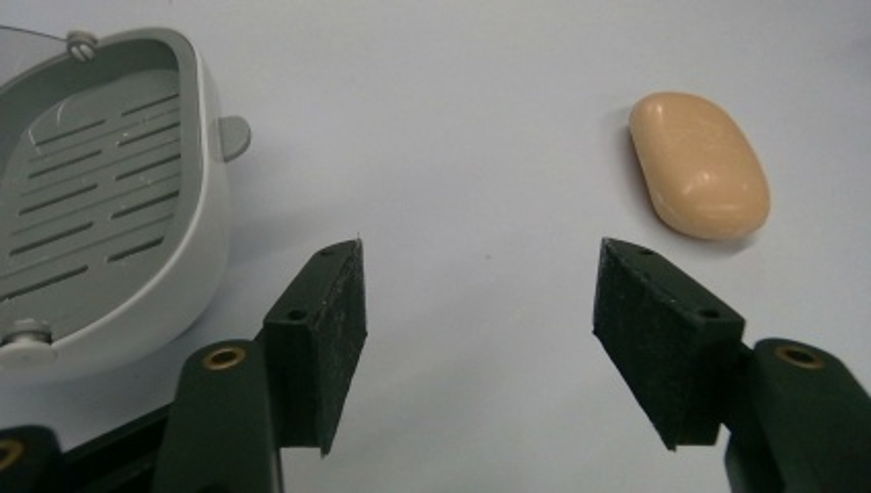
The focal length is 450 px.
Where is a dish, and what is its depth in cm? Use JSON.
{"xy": [97, 185], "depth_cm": 14.5}
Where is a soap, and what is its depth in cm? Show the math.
Pixel: (699, 163)
Edge pixels: (646, 183), (751, 148)
Span in the image = sqrt((751 - 646)^2 + (183 - 148)^2) = 111 px
Real span: about 5.4 cm
Distance = focal length * real span / span in the image = 450 * 5.4 / 111 = 21.9 cm
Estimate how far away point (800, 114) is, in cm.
27.7
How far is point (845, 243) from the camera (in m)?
0.22
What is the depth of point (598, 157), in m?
0.23
